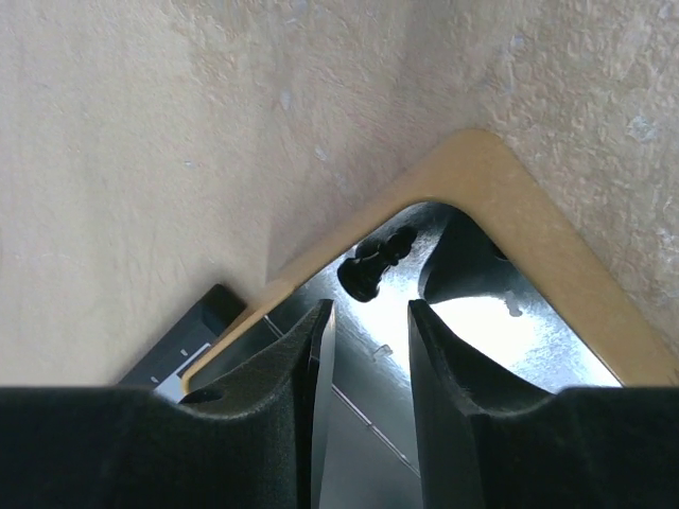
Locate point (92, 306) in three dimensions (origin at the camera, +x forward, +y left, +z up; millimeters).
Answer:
(237, 122, -26)

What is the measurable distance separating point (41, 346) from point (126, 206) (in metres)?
0.142

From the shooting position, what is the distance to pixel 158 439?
3.8 cm

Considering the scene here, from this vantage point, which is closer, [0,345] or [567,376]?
[567,376]

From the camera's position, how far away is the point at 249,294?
7.40 inches

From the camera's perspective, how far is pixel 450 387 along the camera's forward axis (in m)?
0.076

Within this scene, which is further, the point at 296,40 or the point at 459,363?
the point at 296,40

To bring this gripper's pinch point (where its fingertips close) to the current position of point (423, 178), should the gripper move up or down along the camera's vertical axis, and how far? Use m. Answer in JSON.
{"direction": "up", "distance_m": 0.035}

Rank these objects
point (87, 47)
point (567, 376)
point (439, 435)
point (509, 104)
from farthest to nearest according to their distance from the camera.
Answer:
1. point (87, 47)
2. point (567, 376)
3. point (509, 104)
4. point (439, 435)

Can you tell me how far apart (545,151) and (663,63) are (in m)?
0.031

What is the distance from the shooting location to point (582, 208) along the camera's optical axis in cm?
12.0

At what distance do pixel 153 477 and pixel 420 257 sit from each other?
11.3 cm

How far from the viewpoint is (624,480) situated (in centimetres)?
2.8

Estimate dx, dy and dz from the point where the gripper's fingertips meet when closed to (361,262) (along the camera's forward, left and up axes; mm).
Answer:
(3, 3, 15)

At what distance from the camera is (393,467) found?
0.193 m

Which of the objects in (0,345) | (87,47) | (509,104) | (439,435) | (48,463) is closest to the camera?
(48,463)

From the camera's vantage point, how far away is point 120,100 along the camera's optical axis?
0.168 meters

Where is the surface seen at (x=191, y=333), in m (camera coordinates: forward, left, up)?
(0.188, 0.058, -0.032)

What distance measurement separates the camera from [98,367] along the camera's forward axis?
10.38 inches

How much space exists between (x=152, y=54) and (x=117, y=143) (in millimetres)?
40

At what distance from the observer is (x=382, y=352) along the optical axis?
170 millimetres

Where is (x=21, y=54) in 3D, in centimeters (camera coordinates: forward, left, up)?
(17.6, 11.5, 7.2)

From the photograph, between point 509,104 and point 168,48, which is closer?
point 509,104

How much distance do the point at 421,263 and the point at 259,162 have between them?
0.207 feet

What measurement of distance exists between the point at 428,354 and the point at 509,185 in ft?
0.135

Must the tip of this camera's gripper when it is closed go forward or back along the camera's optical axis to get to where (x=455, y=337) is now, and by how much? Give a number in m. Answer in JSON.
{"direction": "back", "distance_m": 0.043}

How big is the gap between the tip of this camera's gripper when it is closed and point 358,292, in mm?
13
